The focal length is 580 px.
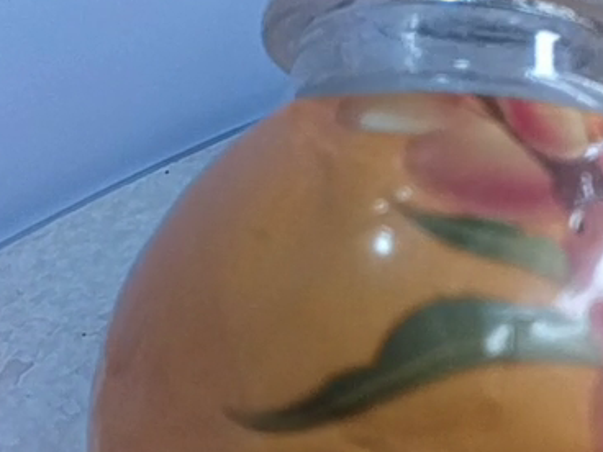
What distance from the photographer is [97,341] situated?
0.517 meters

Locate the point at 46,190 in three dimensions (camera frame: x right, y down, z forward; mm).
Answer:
(-327, -46, 694)

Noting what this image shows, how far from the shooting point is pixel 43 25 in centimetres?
60.3

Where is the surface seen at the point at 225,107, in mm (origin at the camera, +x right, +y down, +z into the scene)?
(-119, -182, 875)

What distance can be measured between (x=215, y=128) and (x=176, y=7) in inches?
8.13

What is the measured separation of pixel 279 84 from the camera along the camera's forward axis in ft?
3.107

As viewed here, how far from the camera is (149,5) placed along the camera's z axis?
703mm

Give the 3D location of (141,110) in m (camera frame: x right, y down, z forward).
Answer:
(-0.220, -0.157, 0.763)

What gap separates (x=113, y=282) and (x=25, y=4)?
1.081 feet

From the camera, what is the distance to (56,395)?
0.462 metres

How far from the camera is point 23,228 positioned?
2.240 ft

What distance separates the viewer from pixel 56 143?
2.237 ft

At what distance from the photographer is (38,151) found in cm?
66.6

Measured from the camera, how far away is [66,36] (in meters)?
0.633

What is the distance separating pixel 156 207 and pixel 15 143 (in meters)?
0.194
